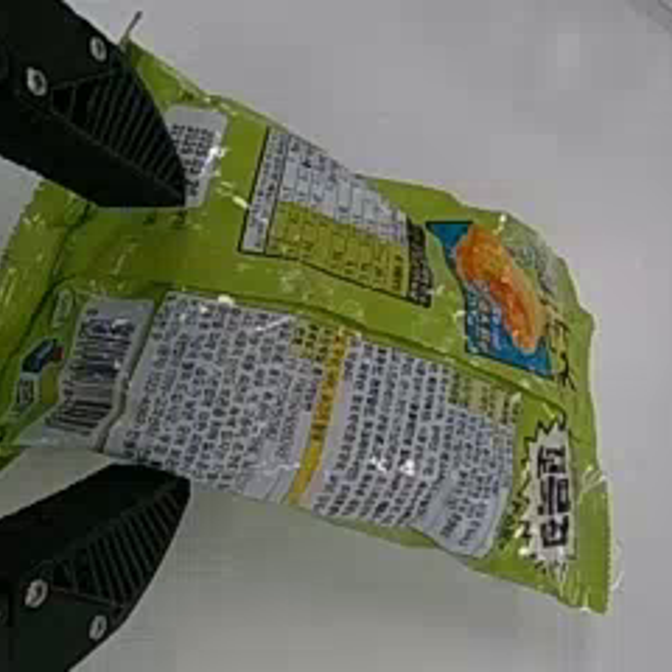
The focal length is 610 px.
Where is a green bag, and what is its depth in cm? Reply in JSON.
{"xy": [303, 340], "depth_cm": 18.1}
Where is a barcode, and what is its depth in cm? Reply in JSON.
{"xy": [99, 362], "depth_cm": 17.0}
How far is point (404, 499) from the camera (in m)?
0.192
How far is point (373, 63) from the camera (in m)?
0.332
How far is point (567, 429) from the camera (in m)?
0.235
